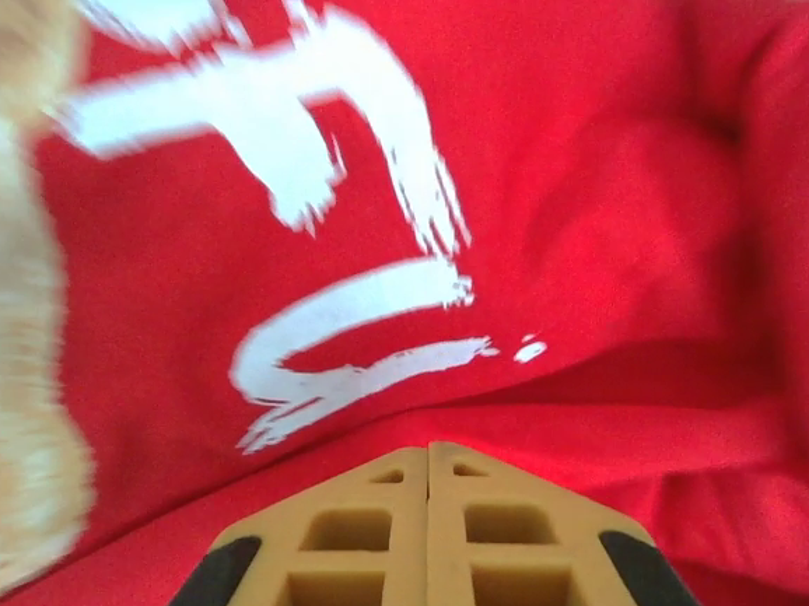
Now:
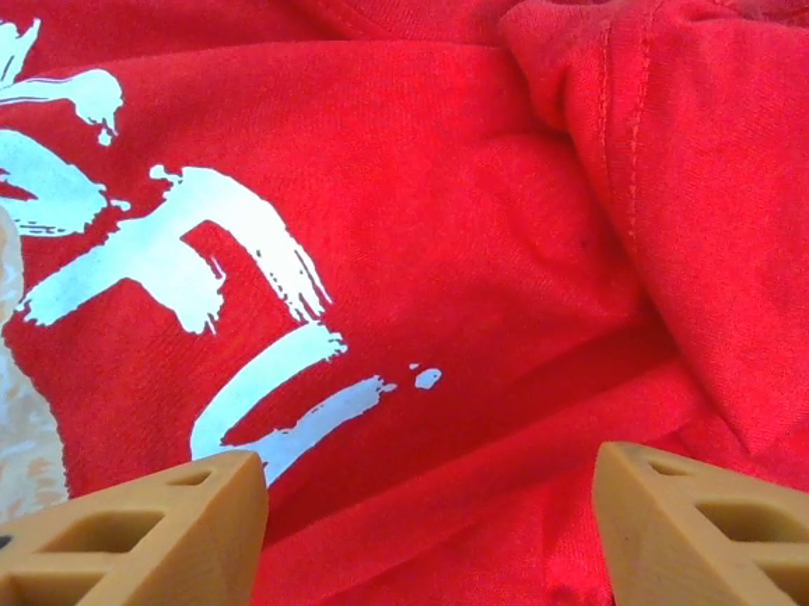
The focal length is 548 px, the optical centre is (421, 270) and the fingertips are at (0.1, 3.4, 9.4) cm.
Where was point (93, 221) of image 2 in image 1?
[186, 35]
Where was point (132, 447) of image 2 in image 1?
[162, 339]
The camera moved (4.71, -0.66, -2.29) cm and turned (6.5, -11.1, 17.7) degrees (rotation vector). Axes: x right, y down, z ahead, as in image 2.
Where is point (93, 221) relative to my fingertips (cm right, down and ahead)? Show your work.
Same point in image 1: (186, 35)
Lens distortion: small
Without the rotation = (186, 35) rotated by (-6.5, 11.1, -17.7) degrees = (263, 176)
Shift in x = 263 - 93 = 170 px
Pixels from centre = 263 - 421 = -158 px
Depth = (focal length * move right - pixels from centre * move ahead) / shift = (548 * 4.71 - (-158) * (-2.29)) / 170 = (2581.08 - 361.82) / 170 = 2219.26 / 170 = 13.1 cm
Right of the camera = (x - centre x) * depth / focal length = (93 - 421) * 13.1 / 548 = -7.8 cm
Down from the camera = (y - centre y) * depth / focal length = (221 - 270) * 13.1 / 548 = -1.2 cm
Offset = (right, down, depth) - fingertips = (-7.8, -1.2, 13.1) - (0.1, 3.4, 9.4) = (-7.9, -4.6, 3.7) cm
Would closing now pinch that exact spot? no
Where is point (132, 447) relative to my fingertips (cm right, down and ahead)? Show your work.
Same point in image 1: (162, 339)
Lens distortion: small
Without the rotation = (162, 339) rotated by (-6.5, 11.1, -17.7) degrees = (316, 454)
Shift in x = 316 - 132 = 184 px
Pixels from centre = 316 - 421 = -105 px
Depth = (focal length * move right - pixels from centre * move ahead) / shift = (548 * 4.71 - (-105) * (-2.29)) / 184 = (2581.08 - 240.45) / 184 = 2340.63 / 184 = 12.7 cm
Right of the camera = (x - centre x) * depth / focal length = (132 - 421) * 12.7 / 548 = -6.7 cm
Down from the camera = (y - centre y) * depth / focal length = (447 - 270) * 12.7 / 548 = 4.1 cm
Offset = (right, down, depth) - fingertips = (-6.7, 4.1, 12.7) - (0.1, 3.4, 9.4) = (-6.8, 0.7, 3.3) cm
Would closing now pinch that exact spot? no
